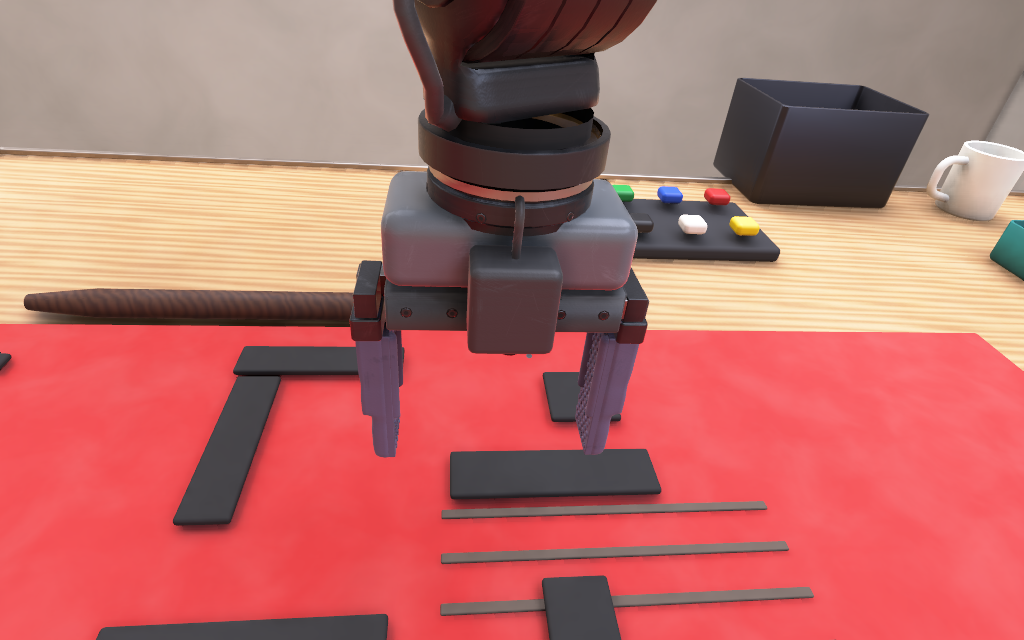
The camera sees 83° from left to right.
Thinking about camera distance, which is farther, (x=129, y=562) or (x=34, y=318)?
(x=34, y=318)

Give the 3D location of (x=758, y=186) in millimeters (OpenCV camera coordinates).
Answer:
(327, -177, 764)

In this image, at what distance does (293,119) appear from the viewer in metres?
2.404

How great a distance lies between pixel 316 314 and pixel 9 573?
24.8 centimetres

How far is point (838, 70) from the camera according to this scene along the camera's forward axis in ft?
8.162

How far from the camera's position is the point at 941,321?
1.864ft

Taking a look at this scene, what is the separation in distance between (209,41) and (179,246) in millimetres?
2090

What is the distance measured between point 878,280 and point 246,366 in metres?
0.634

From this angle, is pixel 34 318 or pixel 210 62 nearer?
pixel 34 318

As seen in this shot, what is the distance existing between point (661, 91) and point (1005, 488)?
237.7cm

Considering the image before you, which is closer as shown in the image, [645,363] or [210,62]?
[645,363]

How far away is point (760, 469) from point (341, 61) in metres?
2.374

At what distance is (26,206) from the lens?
616mm

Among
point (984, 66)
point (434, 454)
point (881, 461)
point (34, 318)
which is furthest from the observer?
point (984, 66)

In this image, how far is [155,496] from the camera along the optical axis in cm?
33.0

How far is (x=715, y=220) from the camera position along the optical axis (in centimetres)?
68.2

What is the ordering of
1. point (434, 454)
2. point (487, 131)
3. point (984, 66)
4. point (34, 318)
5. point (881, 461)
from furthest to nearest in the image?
point (984, 66) > point (34, 318) > point (881, 461) > point (434, 454) > point (487, 131)

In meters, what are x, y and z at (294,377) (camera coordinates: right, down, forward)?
(-0.159, 0.042, 0.420)

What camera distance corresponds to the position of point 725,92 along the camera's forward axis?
249.9cm

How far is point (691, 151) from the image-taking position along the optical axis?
2.642m

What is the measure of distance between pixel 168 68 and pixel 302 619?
8.513 feet

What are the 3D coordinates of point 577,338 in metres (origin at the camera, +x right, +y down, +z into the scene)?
(0.055, 0.016, 0.486)

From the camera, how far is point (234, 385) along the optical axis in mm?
399
